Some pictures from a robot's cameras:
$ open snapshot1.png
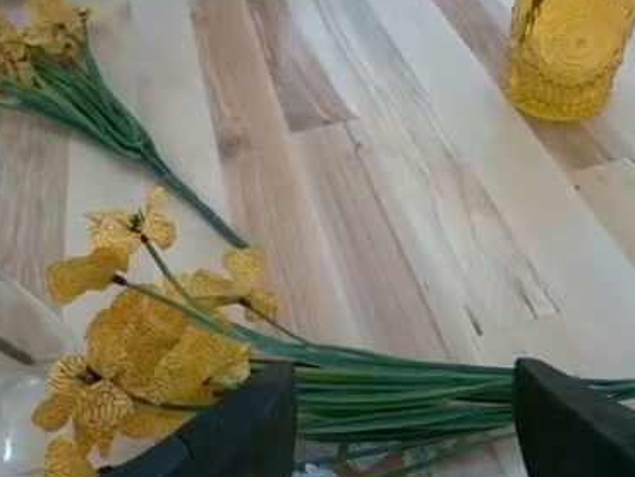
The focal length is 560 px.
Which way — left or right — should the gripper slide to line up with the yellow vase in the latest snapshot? right
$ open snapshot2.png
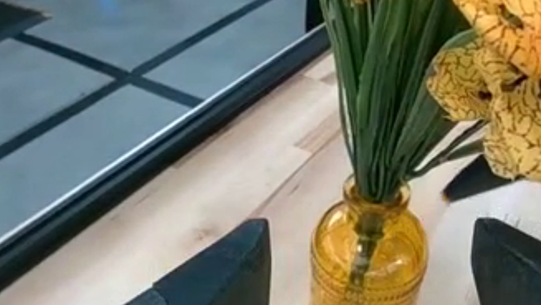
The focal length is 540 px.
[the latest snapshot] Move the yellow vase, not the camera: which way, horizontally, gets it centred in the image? left
